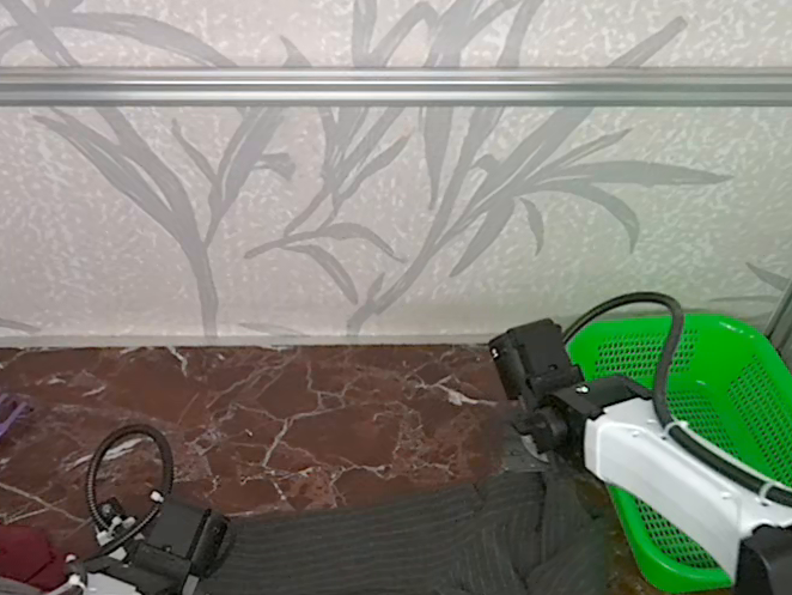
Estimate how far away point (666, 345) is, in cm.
73.7
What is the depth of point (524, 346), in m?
0.782
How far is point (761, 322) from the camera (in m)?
1.267
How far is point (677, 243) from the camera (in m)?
1.175
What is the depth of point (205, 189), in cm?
110.2
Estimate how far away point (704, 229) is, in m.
1.157
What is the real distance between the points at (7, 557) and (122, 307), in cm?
40.8
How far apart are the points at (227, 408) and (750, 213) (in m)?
0.727
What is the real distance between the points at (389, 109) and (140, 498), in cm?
55.2
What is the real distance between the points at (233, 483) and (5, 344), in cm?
42.6
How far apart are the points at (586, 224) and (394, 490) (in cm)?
43.2
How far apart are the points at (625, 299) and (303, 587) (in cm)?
45.8
